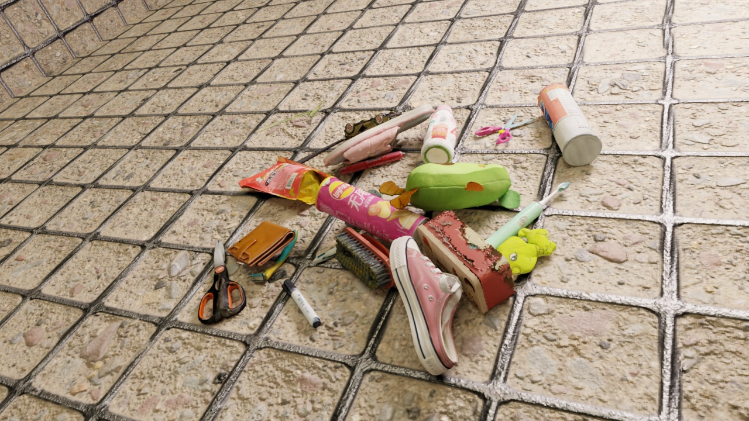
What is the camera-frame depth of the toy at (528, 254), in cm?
86.9
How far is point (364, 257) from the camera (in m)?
0.892
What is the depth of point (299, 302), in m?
0.907
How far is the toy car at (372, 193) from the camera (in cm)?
104.6
